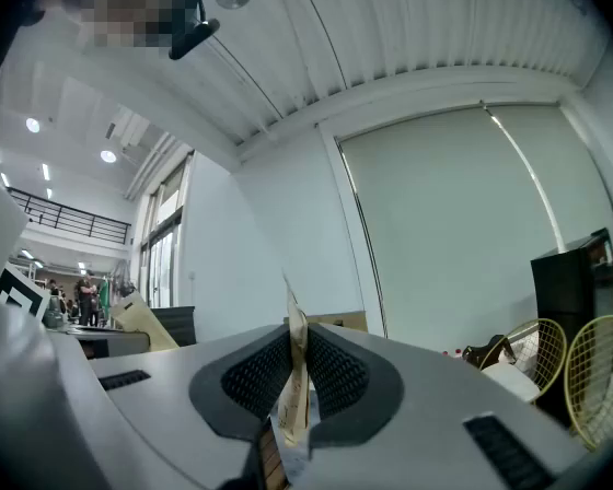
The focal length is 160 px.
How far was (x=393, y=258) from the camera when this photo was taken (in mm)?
1156

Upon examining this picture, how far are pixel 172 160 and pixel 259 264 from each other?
4378 mm

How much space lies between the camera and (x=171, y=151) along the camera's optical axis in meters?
3.21

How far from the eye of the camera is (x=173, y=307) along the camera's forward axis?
1250 mm

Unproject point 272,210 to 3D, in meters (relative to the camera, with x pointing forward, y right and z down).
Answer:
(1.504, -0.322, -0.321)

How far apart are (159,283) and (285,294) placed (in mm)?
3294

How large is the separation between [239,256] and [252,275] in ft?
0.84

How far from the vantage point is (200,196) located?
211.2cm

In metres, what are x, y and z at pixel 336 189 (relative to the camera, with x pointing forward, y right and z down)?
(1.287, 0.245, -0.448)

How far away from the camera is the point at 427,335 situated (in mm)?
941

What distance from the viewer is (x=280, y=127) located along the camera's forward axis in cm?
153.0

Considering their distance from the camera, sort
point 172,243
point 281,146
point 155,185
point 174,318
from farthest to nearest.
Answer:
point 155,185 > point 172,243 > point 281,146 > point 174,318

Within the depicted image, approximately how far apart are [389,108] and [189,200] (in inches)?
115.15

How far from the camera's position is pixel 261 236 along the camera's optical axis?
1.50 m

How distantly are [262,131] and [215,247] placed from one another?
1.44 m

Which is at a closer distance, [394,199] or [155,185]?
[394,199]

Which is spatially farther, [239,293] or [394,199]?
[239,293]

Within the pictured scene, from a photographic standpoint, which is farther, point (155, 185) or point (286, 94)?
point (155, 185)

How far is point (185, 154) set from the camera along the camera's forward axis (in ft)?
10.64

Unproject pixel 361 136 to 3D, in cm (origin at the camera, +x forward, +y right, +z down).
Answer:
(148.1, 57.8, -113.1)

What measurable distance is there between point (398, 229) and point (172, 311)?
2091mm

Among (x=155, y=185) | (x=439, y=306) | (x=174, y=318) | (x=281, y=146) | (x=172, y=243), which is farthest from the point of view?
(x=155, y=185)

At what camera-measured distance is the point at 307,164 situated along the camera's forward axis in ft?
4.77
